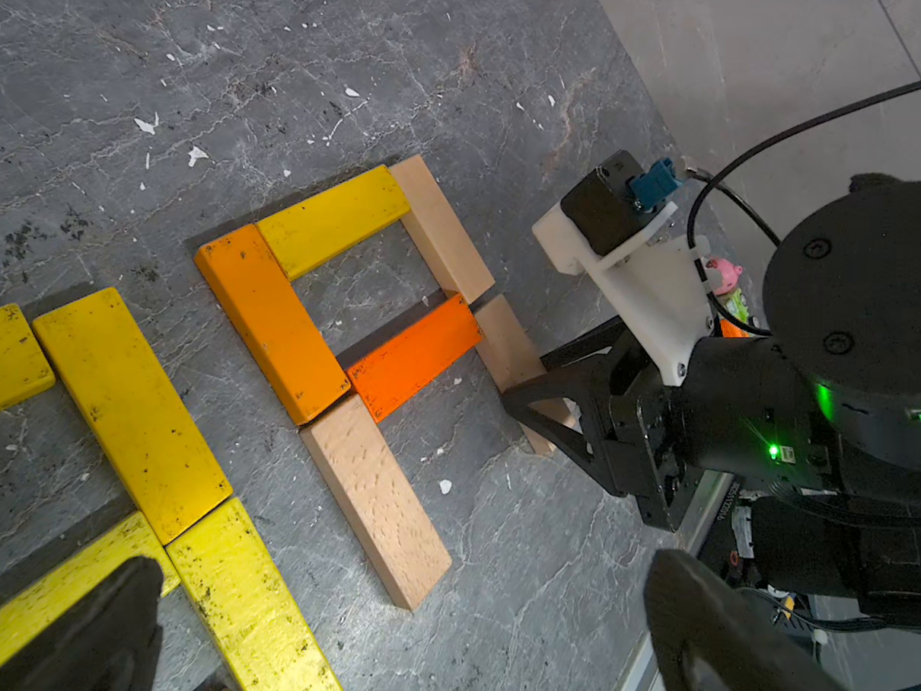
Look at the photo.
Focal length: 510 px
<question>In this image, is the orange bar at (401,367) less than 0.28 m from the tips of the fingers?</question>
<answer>yes</answer>
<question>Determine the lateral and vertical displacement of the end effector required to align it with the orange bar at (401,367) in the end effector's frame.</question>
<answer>left 0.002 m, then down 0.057 m</answer>
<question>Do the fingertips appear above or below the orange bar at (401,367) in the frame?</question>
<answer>below</answer>
